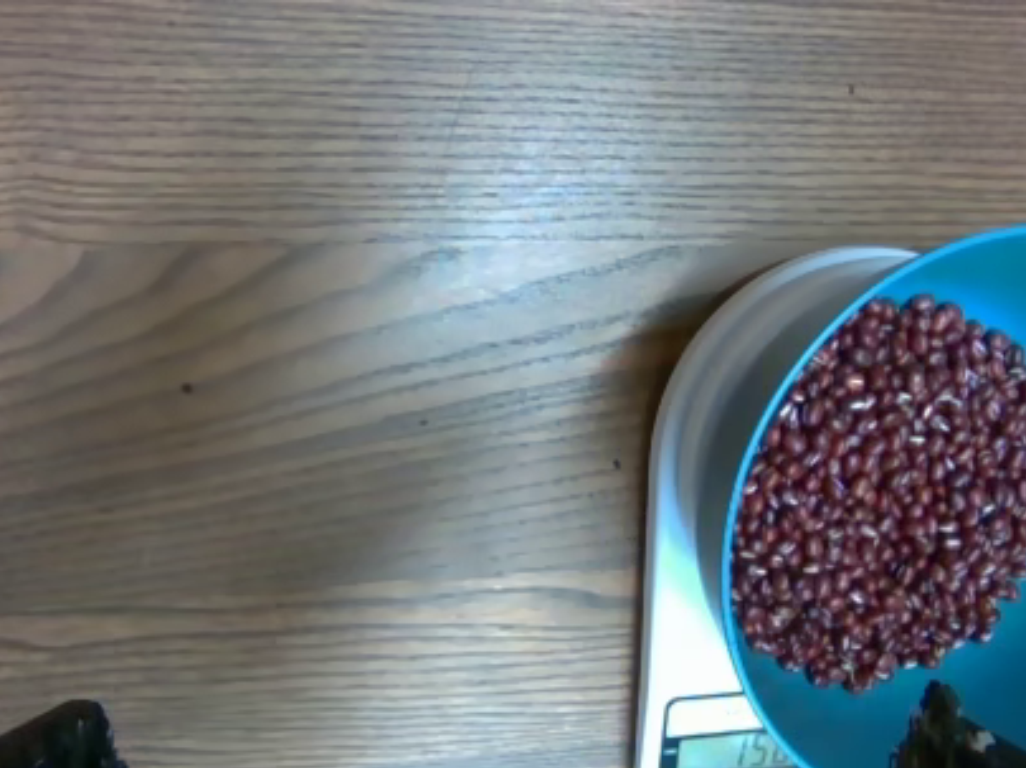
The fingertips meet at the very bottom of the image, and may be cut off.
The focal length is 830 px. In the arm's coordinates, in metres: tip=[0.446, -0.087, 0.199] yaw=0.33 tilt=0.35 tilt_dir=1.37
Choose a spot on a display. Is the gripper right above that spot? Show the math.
Display: at (738, 751)
Going straight down, the gripper lands at: (413, 464)
Offset right in the image ≈ 0.122 m
Offset up in the image ≈ -0.112 m
Image right, in the arm's axes = (cos(yaw), sin(yaw)) = (cos(0.33), sin(0.33)) = (0.946, 0.324)
Image up, in the arm's axes = (-sin(yaw), cos(yaw)) = (-0.324, 0.946)
Move = offset right * image right + offset up * image up = 0.122 * (0.946, 0.324) + (-0.112) * (-0.324, 0.946) = (0.152, -0.066) m
Goal = tip + move = (0.446, -0.087) + (0.152, -0.066) = (0.598, -0.153) m
Distance to move = sqrt(0.152^2 + (-0.066)^2) = 0.166 m
Lined up (within 0.02 m)? 0.166 >= 0.02, so no
